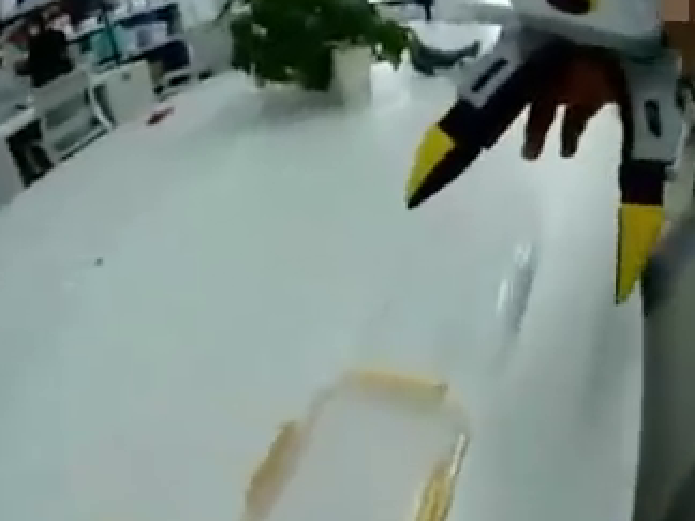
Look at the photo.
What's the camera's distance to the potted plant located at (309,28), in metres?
approximately 0.747 m
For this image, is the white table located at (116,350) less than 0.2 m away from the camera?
nope
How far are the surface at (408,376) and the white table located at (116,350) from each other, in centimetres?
approximately 27.6 cm
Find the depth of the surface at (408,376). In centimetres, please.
approximately 32.1 cm
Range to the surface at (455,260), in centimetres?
approximately 42.4 cm
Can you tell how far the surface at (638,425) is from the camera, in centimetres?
approximately 25.2 cm
